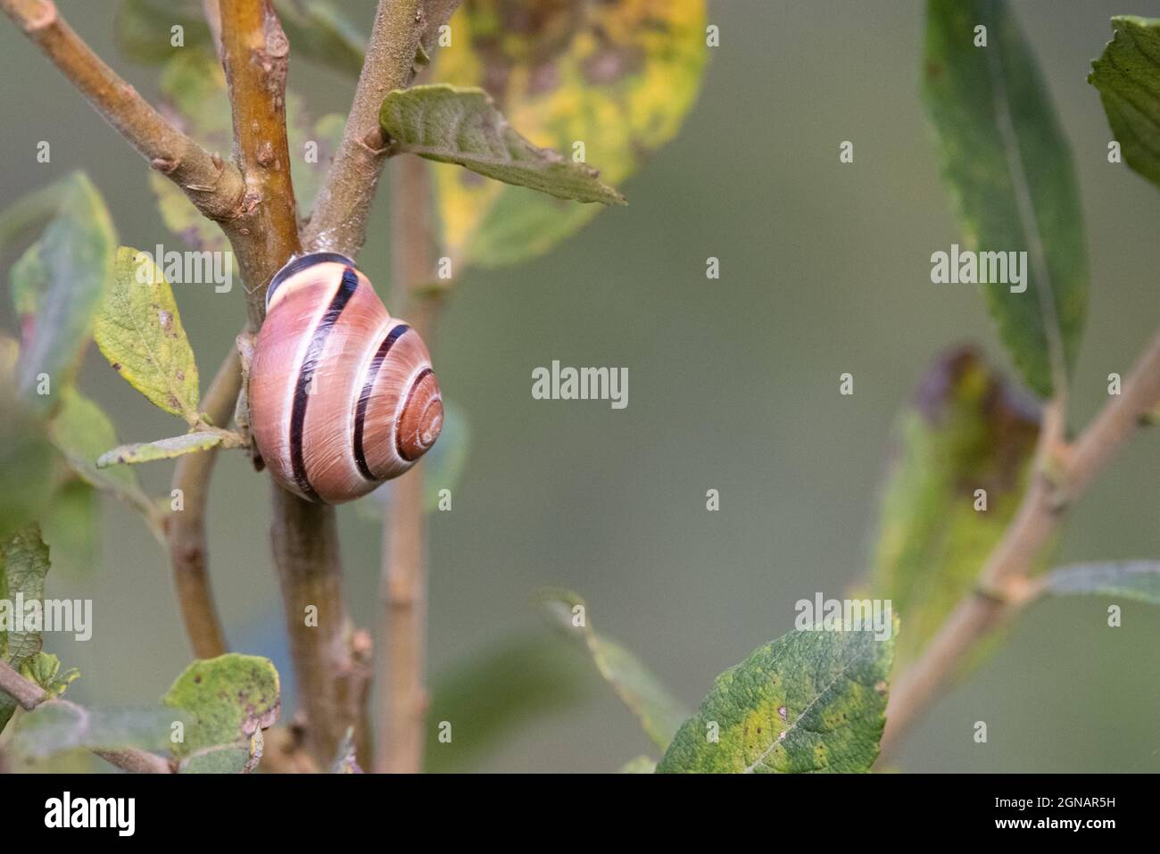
The camera sees the striped snail shell seen at x=337, y=385 at a depth of 0.132 meters.
Between the yellowing leaf seen at x=149, y=336 and point x=1155, y=111, the distance is 0.087 meters.
As the crow flies, the striped snail shell seen at x=337, y=385 to the twig seen at x=407, y=501 is 0.047 meters.
Point x=1142, y=96 has a depth from the camera of 0.145 meters.
Of the yellowing leaf seen at x=149, y=336 and the twig seen at x=407, y=501, the one with the larger depth is the twig.
Depth-wise, of point x=1155, y=111 and point x=934, y=489, the nearer is point x=1155, y=111.
